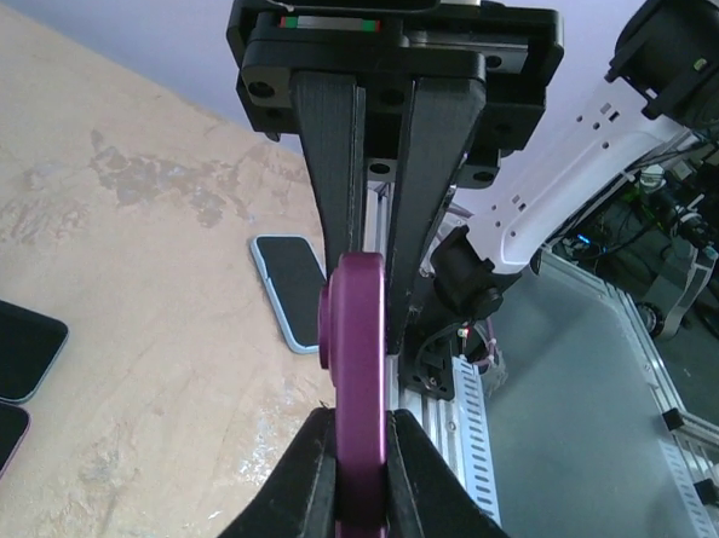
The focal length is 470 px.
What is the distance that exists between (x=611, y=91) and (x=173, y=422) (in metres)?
0.440

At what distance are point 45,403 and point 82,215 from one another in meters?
0.192

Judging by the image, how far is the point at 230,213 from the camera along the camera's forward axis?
553 millimetres

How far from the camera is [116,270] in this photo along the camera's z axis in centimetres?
42.8

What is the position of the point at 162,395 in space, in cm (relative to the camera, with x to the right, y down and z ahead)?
(-15.8, 10.2, 37.7)

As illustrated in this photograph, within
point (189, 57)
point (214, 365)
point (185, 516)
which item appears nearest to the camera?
point (185, 516)

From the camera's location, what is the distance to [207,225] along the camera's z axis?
52.1 cm

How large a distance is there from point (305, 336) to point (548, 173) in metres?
0.277

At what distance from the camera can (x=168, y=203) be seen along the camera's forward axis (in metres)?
0.512

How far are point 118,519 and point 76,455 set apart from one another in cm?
5.2

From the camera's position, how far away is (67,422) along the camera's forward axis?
33.1cm

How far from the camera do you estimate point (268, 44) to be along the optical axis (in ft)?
0.446

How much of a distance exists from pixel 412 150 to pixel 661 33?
1.098ft

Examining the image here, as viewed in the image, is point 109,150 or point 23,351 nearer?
point 23,351

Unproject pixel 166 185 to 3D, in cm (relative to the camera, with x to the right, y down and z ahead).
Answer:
(-21.7, -9.4, 52.9)

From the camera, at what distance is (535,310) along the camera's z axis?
30.25 inches

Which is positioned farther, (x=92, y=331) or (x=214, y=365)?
(x=214, y=365)

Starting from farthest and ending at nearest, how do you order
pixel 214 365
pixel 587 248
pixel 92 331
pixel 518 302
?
pixel 587 248
pixel 518 302
pixel 214 365
pixel 92 331

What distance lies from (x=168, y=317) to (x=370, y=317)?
394mm

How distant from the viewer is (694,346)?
293.3 centimetres

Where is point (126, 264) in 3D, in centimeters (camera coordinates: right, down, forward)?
(-21.8, -0.5, 43.8)

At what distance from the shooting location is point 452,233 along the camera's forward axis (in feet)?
1.678

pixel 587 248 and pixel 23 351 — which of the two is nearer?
pixel 23 351
